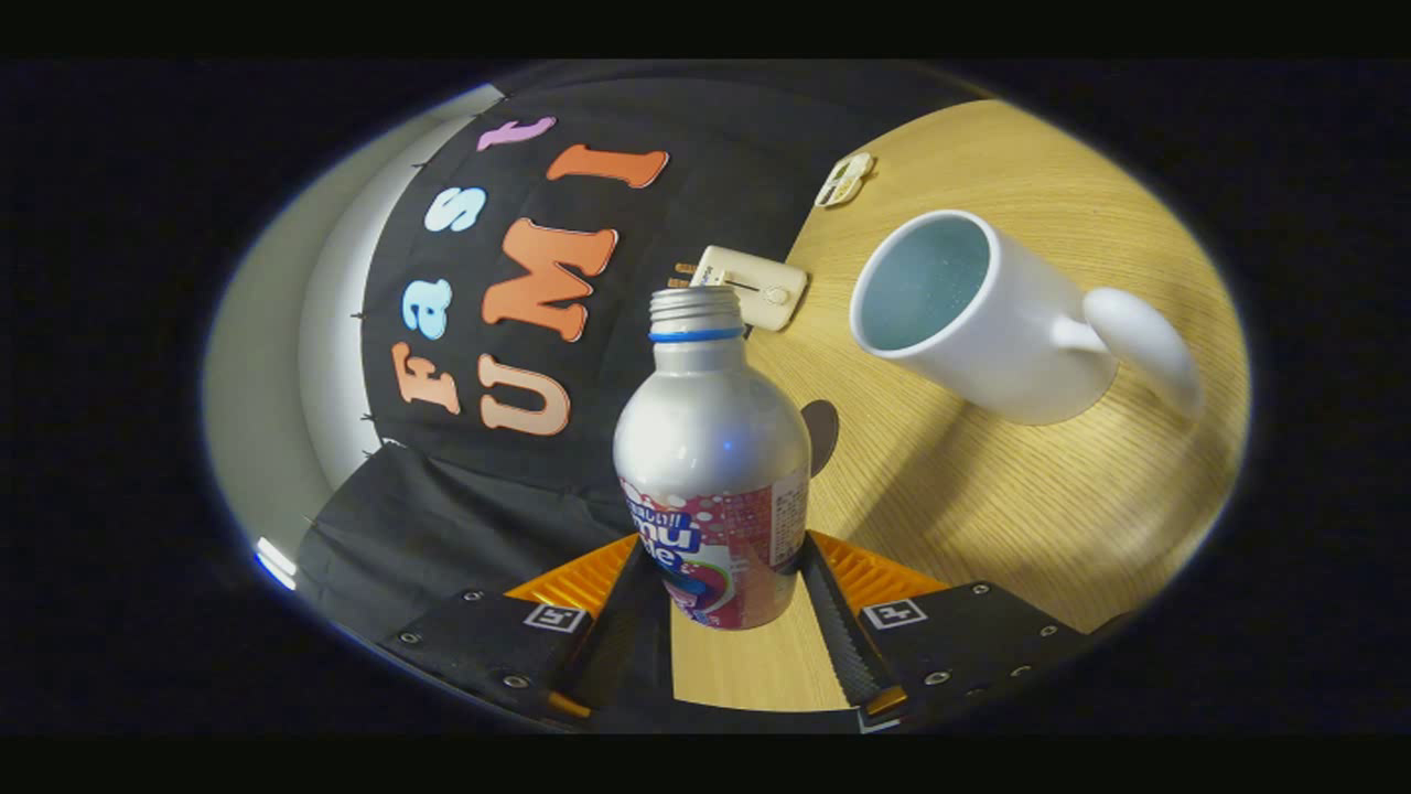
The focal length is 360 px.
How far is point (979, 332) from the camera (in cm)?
7.7
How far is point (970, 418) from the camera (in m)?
0.15
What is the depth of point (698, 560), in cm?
11.1
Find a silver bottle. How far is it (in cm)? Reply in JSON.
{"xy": [712, 453], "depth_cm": 9.8}
